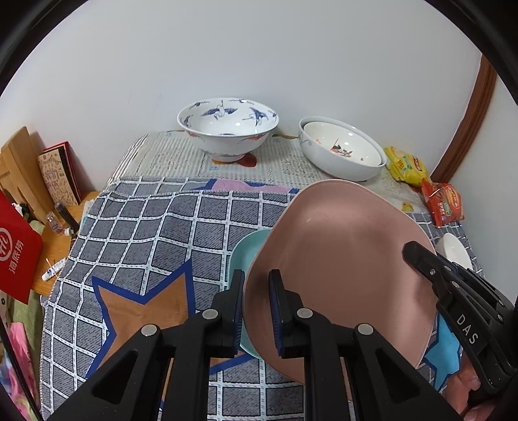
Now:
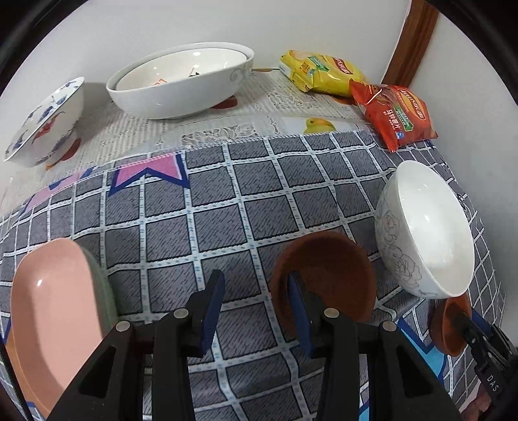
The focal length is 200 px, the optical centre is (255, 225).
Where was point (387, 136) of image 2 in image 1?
[437, 218]
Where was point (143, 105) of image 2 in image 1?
[338, 166]
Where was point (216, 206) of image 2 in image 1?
hidden
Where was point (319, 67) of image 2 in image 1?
[408, 167]
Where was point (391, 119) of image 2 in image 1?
[441, 208]
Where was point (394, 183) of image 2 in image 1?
[442, 241]
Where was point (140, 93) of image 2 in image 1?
[344, 161]
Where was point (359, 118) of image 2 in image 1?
[422, 203]
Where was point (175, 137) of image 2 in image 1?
hidden
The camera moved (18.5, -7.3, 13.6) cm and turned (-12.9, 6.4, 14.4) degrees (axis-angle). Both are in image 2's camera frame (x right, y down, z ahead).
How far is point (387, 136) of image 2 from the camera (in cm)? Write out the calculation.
Same point in image 1: (437, 218)
Lens distortion: too large to triangulate
Depth by eye ≈ 19.7 cm
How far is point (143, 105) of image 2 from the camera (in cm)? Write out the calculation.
Same point in image 1: (338, 166)
Lens distortion: too large to triangulate
Depth by eye ≈ 15.2 cm
